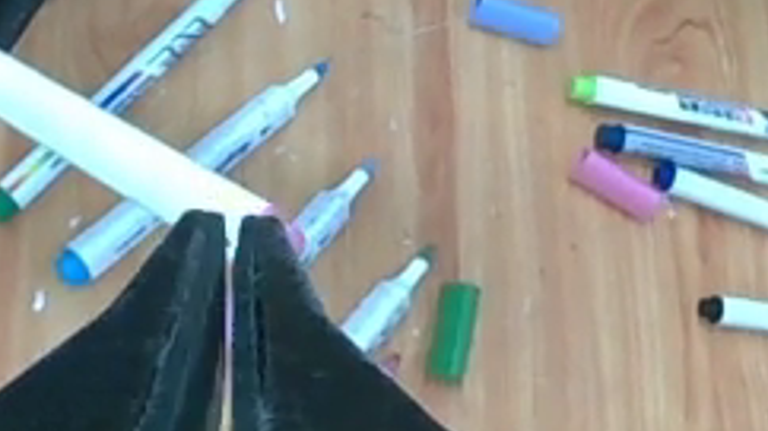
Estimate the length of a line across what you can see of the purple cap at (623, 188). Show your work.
True span ≈ 3.5 cm
Edge pixels: (576, 161), (664, 212)
Span in the image = √((664 − 576)² + (212 − 161)²) = 102 px
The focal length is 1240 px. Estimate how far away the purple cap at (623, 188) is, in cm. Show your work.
Distance = focal length × true span ÷ span in the image = 1240 × 3.5 ÷ 102 = 42.5 cm
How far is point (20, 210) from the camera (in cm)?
38.1
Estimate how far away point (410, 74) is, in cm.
42.5
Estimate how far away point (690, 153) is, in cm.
43.2
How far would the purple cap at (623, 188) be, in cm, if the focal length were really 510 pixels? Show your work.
Distance = focal length × true span ÷ span in the image = 510 × 3.5 ÷ 102 = 17.5 cm
